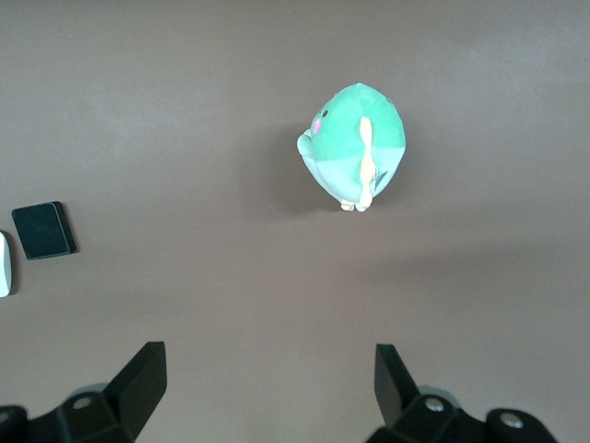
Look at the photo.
So how far is the phone at [42, 230] from the mouse at [5, 264] in cm? Reply in plain English.
Just about 9.0 cm.
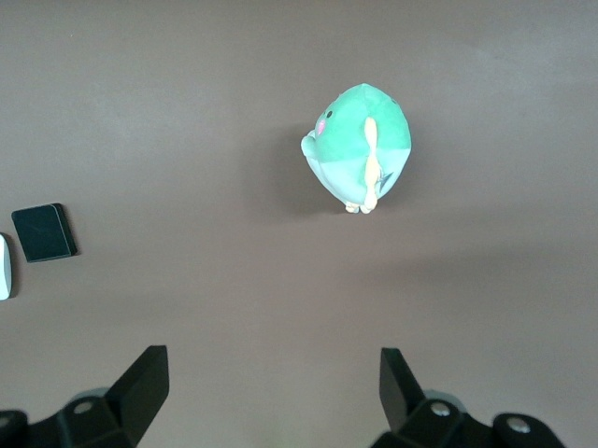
So how far is the mouse at [3, 268] from the phone at [44, 232] in cm? Reply in plain English.
Just about 9.2 cm.
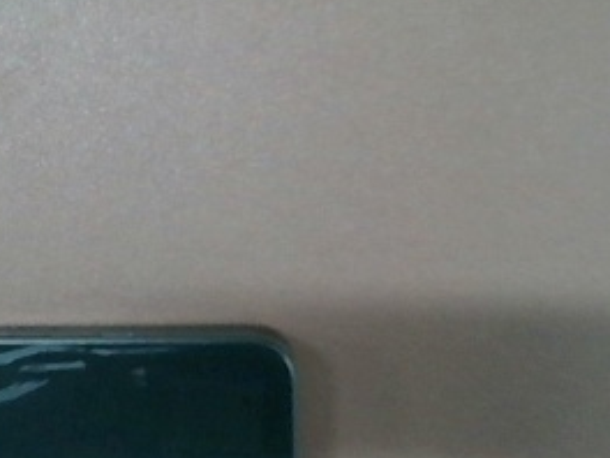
So how far is the spot at [592, 324] from the spot at [294, 193] in cm? Reply in plain English.
Just about 6.7 cm.
